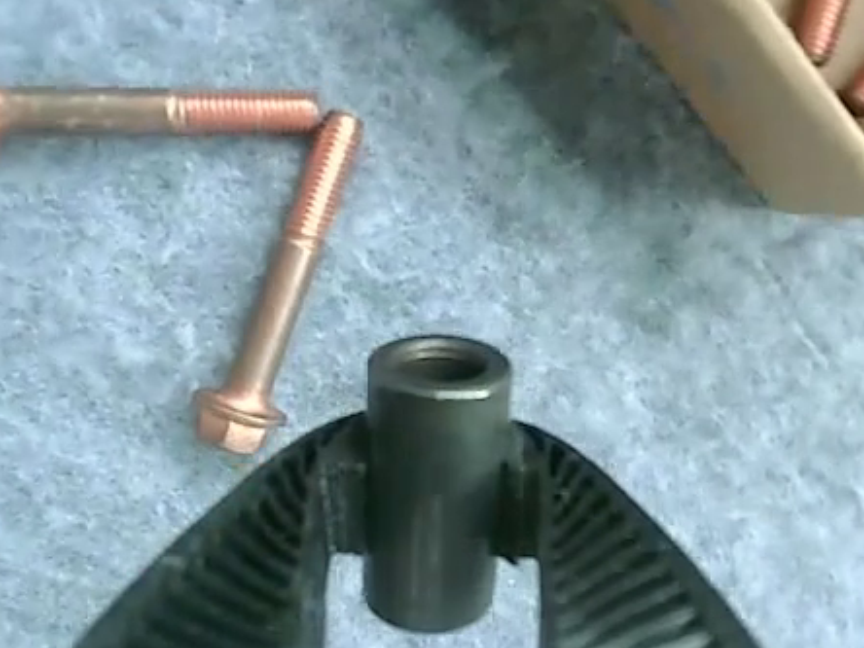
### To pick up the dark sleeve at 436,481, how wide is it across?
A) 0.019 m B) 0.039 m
A)

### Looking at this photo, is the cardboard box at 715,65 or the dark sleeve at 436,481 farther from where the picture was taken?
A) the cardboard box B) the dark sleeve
A)

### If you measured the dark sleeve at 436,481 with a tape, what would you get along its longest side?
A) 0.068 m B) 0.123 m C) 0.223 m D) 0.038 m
D)

